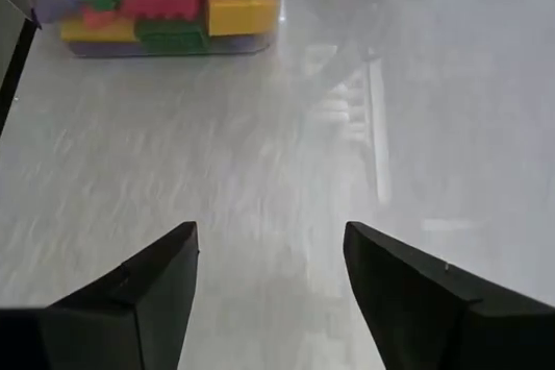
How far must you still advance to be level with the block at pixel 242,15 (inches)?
Depth-wise, along the approach, the block at pixel 242,15 lies in front of the fingers by 8.9 in.

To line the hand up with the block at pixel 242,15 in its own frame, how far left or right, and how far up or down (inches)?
The in-plane displacement from the gripper axis to the block at pixel 242,15 amounts to 0.3 in to the left and 3.5 in up.

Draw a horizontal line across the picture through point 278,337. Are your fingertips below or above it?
The fingertips appear above point 278,337 in the picture.

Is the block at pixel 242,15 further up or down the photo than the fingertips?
In the photo, the block at pixel 242,15 appears further up.

